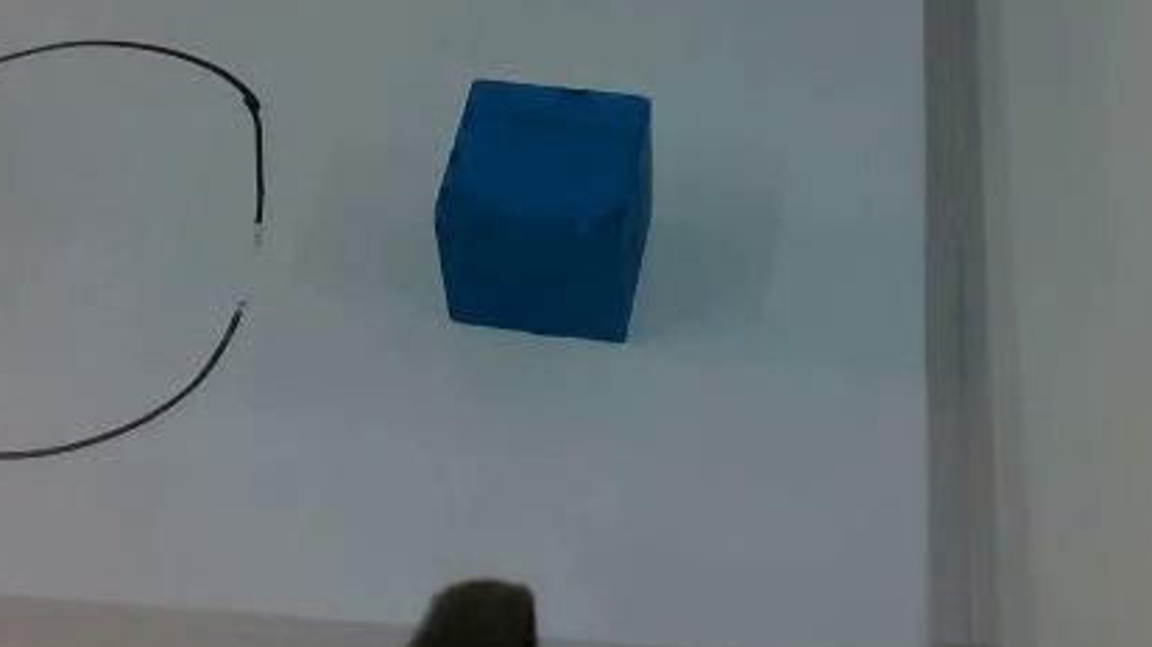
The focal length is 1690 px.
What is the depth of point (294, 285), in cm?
48.2
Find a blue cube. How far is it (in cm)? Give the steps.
Pixel: (545, 196)
Endpoints: (529, 329), (556, 88)
Size in the image = √((556 - 529)² + (329 - 88)²) = 243 px
Real size ≈ 6.6 cm
Depth = focal length × real size / size in the image = 1690 × 6.6 / 243 = 45.9 cm
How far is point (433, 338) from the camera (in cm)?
46.7
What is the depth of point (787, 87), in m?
0.52
